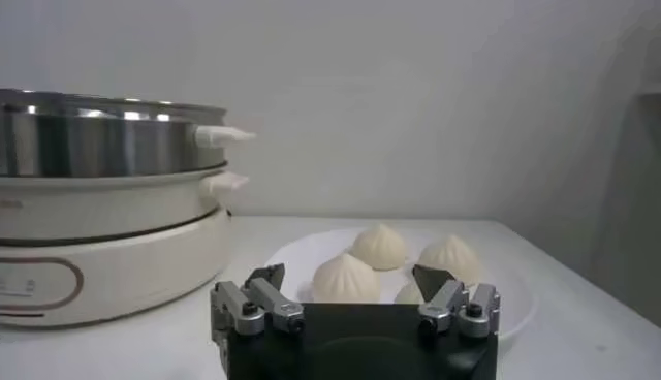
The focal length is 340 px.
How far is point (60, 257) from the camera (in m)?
0.293
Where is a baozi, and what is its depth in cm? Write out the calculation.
Position in the image: (397, 263)
Opposite edges: (359, 234), (405, 263)
Size in the image = √((405 - 359)² + (263 - 234)²) = 54 px
Physical size ≈ 7.3 cm
Distance from the camera = focal length × physical size / size in the image = 340 × 7.3 / 54 = 46.0 cm
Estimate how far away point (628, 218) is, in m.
0.740
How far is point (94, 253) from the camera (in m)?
0.304
